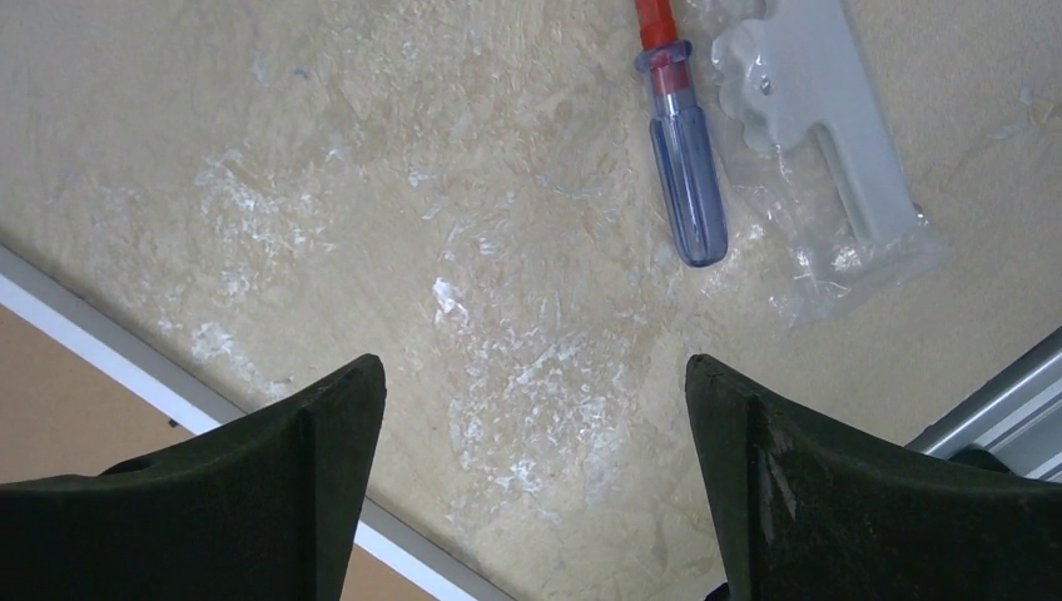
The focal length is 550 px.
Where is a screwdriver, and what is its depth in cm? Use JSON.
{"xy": [680, 124], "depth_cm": 19.4}
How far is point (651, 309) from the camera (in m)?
0.236
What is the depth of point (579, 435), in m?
0.262
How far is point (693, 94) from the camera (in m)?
0.194
